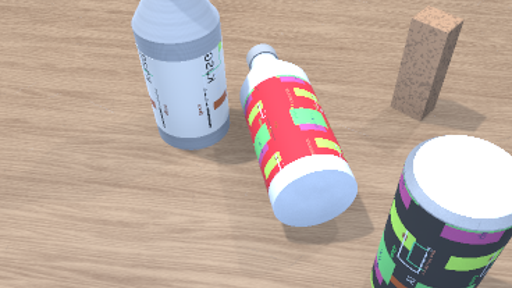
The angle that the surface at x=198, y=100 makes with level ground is 90°.
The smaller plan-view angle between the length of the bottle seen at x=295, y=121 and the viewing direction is 10°.
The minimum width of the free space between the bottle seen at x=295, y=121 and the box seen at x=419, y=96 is 84mm.
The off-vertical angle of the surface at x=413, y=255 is 0°.
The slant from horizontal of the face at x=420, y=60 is 90°.
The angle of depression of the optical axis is 45°.
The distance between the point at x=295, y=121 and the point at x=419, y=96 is 146mm.
